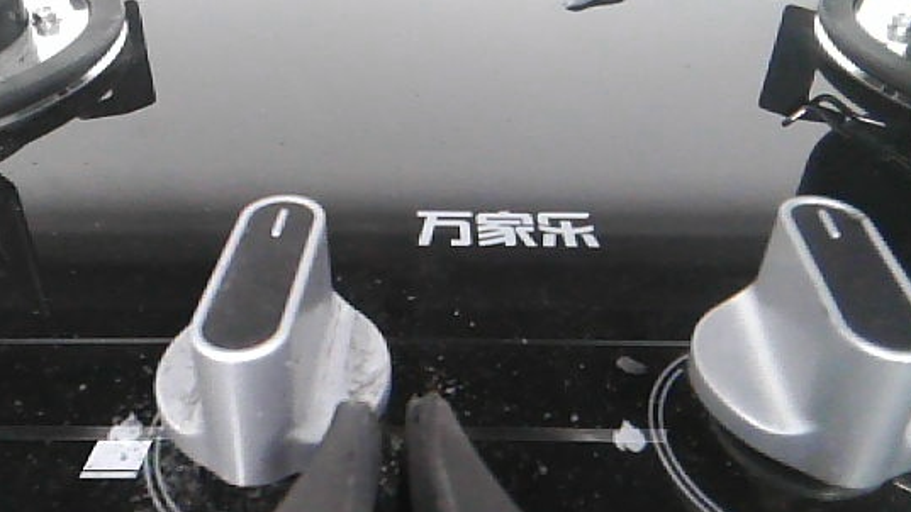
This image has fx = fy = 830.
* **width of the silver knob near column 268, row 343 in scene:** 37 mm
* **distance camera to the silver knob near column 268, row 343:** 126 mm
